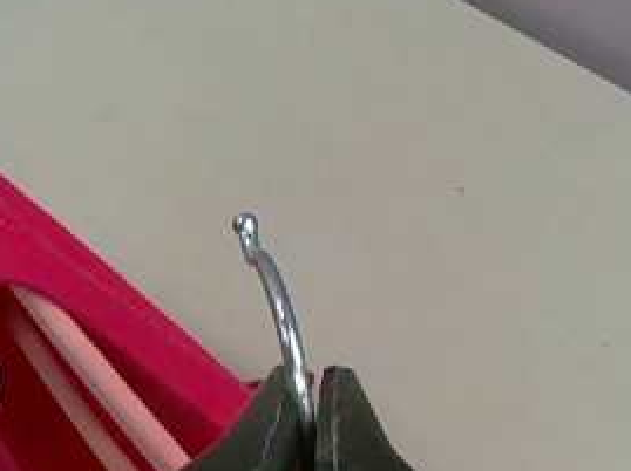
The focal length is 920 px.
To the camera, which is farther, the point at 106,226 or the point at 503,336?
the point at 106,226

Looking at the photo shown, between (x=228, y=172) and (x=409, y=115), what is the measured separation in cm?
14.7

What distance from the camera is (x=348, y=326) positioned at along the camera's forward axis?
602 mm

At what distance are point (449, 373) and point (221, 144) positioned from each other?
24.6 cm

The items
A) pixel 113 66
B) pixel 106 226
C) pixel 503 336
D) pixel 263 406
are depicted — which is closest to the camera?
pixel 263 406

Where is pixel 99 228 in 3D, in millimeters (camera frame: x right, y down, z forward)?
(-149, -4, 647)

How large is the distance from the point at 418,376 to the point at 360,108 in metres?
0.23

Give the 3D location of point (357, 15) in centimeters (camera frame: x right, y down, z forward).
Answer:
(3.6, -18.3, 77.4)

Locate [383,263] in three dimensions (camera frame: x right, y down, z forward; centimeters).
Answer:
(4.7, 2.0, 63.2)

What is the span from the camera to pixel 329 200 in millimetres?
663

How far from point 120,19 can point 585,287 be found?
16.89 inches

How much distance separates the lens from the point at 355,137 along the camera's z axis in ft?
2.29

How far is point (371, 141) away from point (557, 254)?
0.16 meters

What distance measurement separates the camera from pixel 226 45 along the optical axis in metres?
0.75

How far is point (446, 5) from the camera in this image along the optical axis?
78.2cm

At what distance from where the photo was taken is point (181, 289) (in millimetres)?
618

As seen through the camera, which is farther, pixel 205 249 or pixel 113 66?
pixel 113 66

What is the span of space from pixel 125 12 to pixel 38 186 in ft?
0.61

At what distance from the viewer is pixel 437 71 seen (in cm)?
73.9

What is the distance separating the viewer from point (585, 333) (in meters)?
0.60

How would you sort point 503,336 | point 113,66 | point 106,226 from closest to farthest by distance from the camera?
1. point 503,336
2. point 106,226
3. point 113,66

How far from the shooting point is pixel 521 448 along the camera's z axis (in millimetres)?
553

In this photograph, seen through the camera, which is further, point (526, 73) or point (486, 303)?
point (526, 73)
